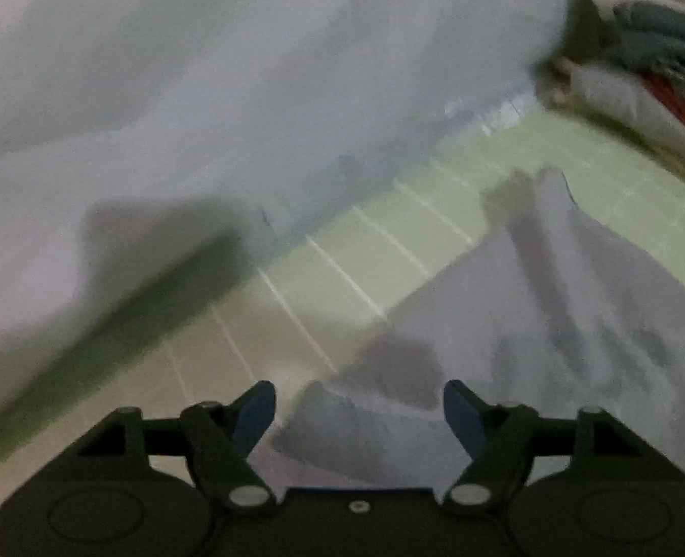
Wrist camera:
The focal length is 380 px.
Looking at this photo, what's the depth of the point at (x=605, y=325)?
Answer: Roughly 17.0 cm.
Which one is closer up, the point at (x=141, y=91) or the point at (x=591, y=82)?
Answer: That would be the point at (x=141, y=91).
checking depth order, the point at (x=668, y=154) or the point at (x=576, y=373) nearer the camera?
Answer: It looks like the point at (x=576, y=373) is nearer.
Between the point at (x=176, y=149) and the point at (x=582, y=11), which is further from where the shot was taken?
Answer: The point at (x=582, y=11), I'd say.
